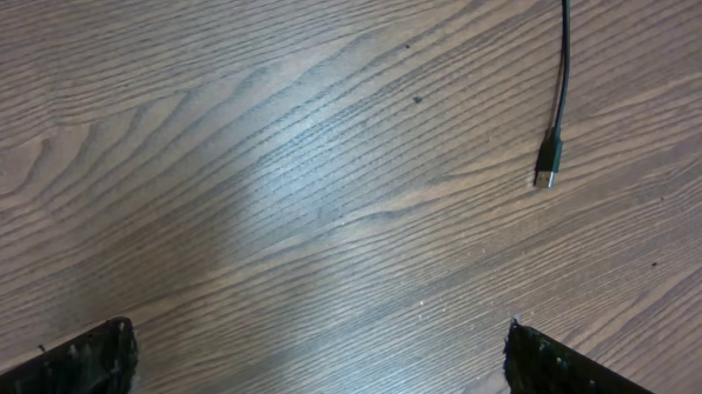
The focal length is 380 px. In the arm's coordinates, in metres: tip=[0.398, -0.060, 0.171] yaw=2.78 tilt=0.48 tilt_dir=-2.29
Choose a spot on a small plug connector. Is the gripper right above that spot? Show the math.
Small plug connector: pixel (549, 159)
Going straight down, the gripper lands at: (279, 252)
Gap right in the picture ~ 0.216 m
Gap up in the picture ~ 0.072 m
Picture right, in the arm's axes = (cos(yaw), sin(yaw)) = (cos(2.78), sin(2.78)) = (-0.935, 0.354)
Picture up, in the arm's axes = (-sin(yaw), cos(yaw)) = (-0.354, -0.935)
Move = gap right * picture right + gap up * picture up = 0.216 * (-0.935, 0.354) + 0.072 * (-0.354, -0.935) = (-0.227, 0.009) m
New position = tip + move = (0.398, -0.060) + (-0.227, 0.009) = (0.171, -0.051) m
Length of the move = sqrt((-0.227)**2 + 0.009**2) = 0.227 m
Lined up (within 0.02 m)? 0.227 >= 0.02, so no
